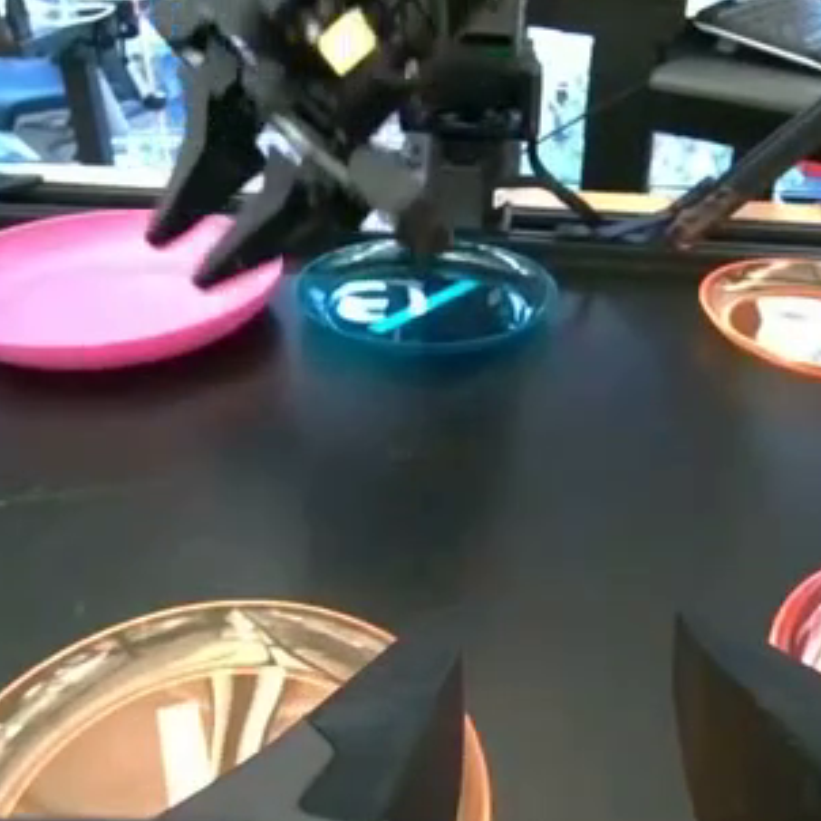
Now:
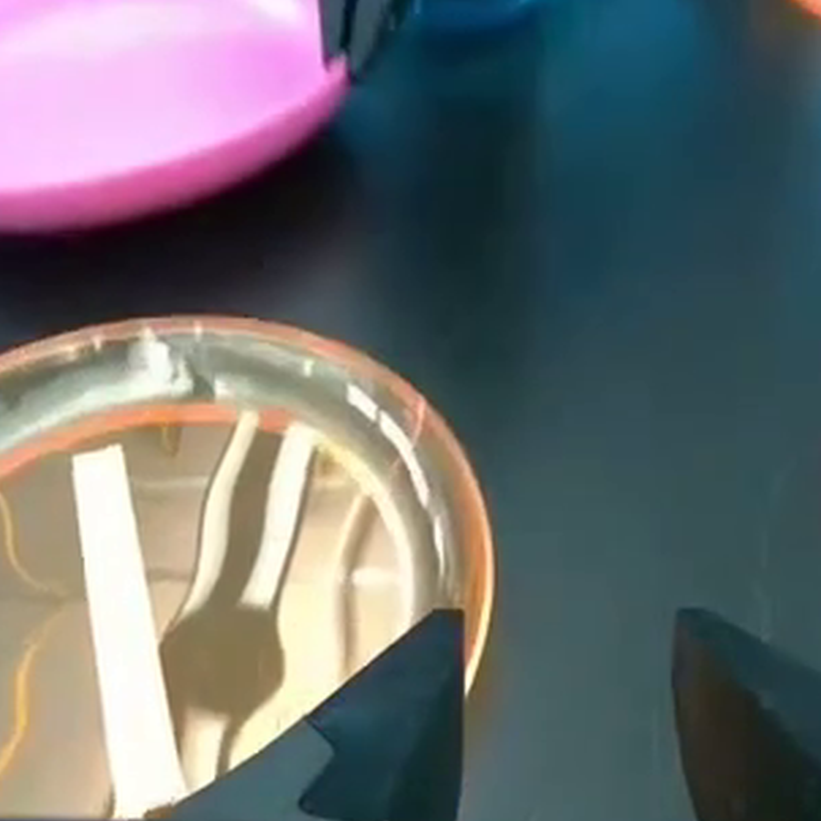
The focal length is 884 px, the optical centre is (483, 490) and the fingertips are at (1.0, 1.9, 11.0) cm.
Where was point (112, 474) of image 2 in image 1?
[190, 720]
